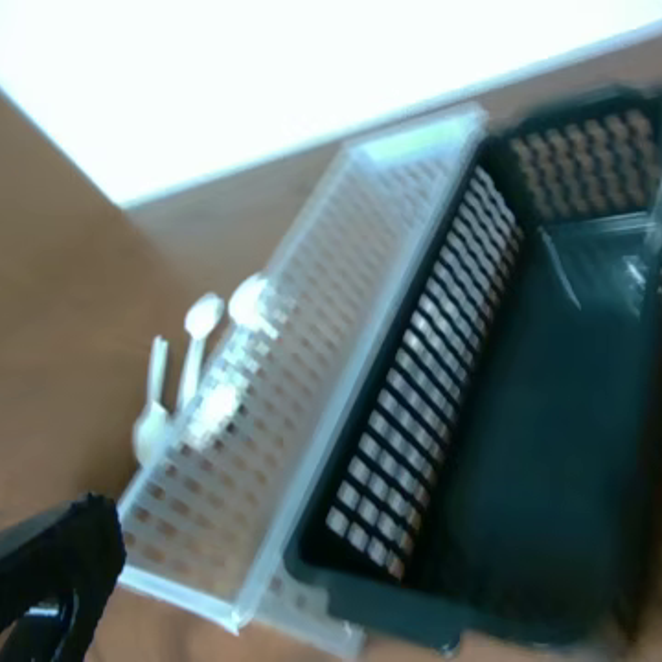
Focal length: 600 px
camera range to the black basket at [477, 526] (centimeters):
29
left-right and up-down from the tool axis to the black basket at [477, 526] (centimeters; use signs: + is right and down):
[+4, +14]
